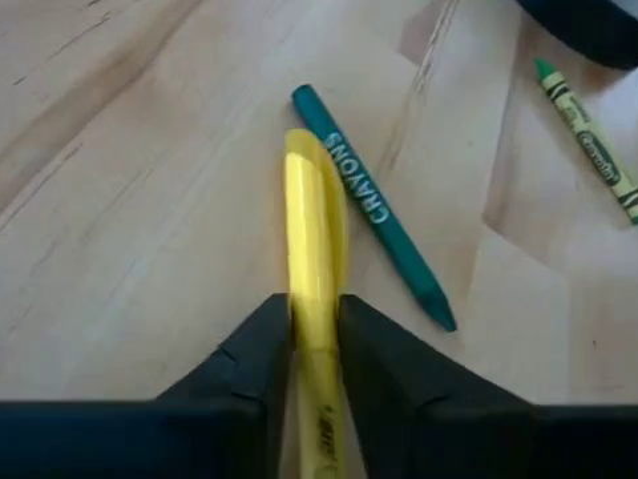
[request] Is the crayon located at (374, 205) less than 2.5 centimetres away from the gripper tips or not? Return a boolean.
[reply] false
